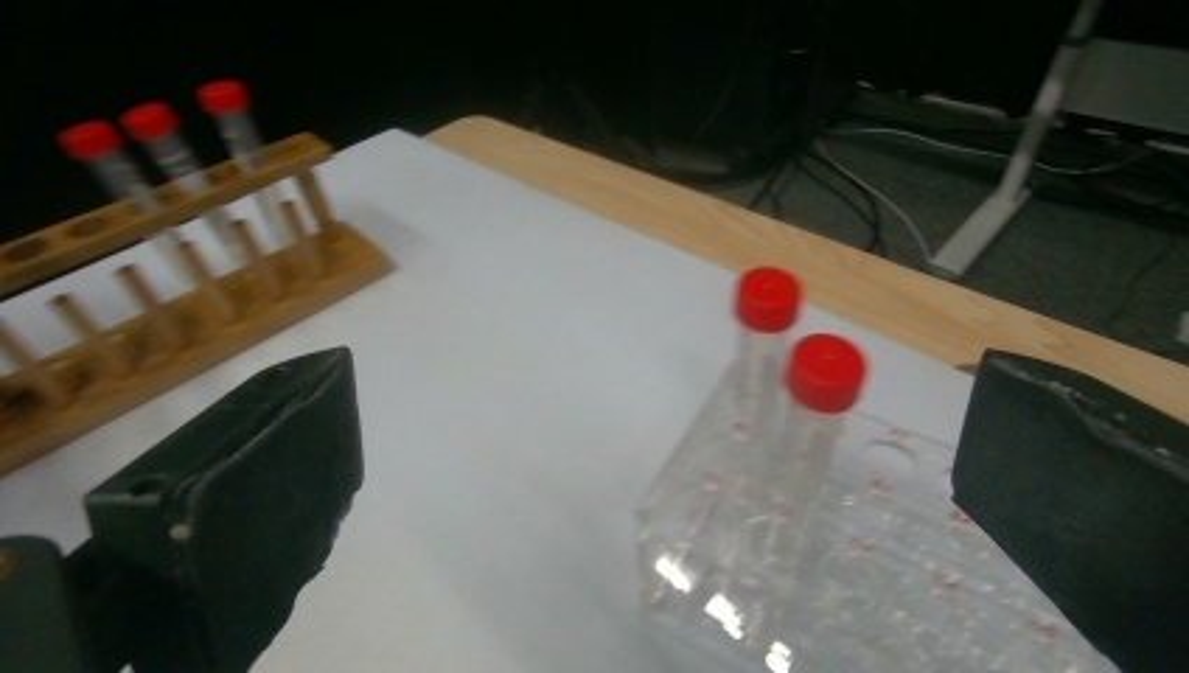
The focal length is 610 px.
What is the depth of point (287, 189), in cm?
52.9
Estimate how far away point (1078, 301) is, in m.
1.23
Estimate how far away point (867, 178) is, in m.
1.64
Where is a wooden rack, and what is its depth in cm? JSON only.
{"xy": [71, 388], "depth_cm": 34.1}
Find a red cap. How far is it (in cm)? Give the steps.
Position in the image: (828, 365)
Endpoints: (789, 372), (865, 372)
Size in the image = 865 − 789 = 76 px
Actual size ≈ 1.9 cm
Distance from the camera = focal length × actual size / size in the image = 610 × 1.9 / 76 = 15.2 cm
